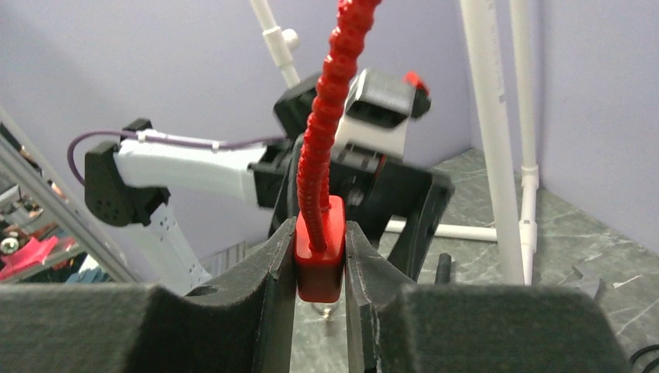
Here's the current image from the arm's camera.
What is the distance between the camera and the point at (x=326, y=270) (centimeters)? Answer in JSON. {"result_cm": 11.9}
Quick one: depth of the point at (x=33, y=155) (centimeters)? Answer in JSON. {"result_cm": 72.0}
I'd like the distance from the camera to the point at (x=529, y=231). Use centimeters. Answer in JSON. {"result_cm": 61.8}
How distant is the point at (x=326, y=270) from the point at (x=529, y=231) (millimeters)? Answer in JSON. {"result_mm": 619}
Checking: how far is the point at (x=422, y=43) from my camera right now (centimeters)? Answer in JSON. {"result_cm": 81.3}
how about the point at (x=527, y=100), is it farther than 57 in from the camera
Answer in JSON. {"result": false}
